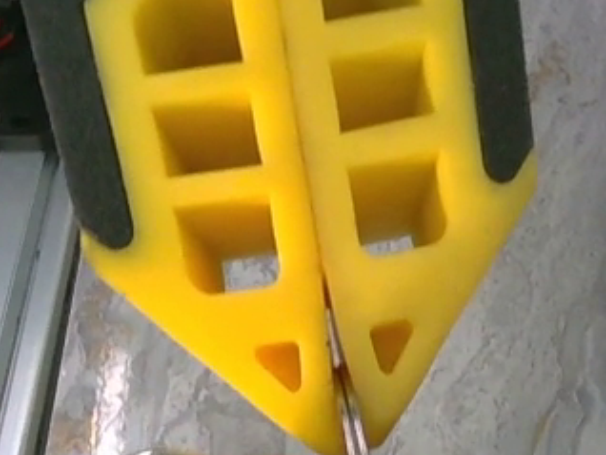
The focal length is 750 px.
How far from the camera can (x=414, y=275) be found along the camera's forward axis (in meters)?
0.083

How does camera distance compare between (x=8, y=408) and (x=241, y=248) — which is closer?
(x=241, y=248)

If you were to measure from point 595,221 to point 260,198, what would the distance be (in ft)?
0.862

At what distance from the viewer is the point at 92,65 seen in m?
0.080

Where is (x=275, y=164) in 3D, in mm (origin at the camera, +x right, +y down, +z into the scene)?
(-3, -7, 81)

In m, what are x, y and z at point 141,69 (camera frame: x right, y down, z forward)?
(-0.017, -0.017, 0.080)

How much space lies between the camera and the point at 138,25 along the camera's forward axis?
0.262 feet

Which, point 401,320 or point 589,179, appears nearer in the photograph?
point 401,320

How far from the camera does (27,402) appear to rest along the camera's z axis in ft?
0.928

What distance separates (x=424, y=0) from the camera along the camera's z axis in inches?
3.13

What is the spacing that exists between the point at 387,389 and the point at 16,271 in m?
0.264

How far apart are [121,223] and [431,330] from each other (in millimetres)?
37

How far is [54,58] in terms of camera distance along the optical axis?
0.080 metres

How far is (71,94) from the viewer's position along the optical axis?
0.263 feet

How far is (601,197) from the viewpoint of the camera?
318 mm

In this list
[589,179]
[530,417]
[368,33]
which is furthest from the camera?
[589,179]

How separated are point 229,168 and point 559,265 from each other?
0.239 meters

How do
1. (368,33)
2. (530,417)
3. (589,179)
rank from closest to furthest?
(368,33)
(530,417)
(589,179)

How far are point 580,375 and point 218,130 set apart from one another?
0.758 ft

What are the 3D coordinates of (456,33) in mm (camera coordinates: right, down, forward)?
(16, -21, 80)

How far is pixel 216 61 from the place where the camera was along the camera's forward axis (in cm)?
9.1
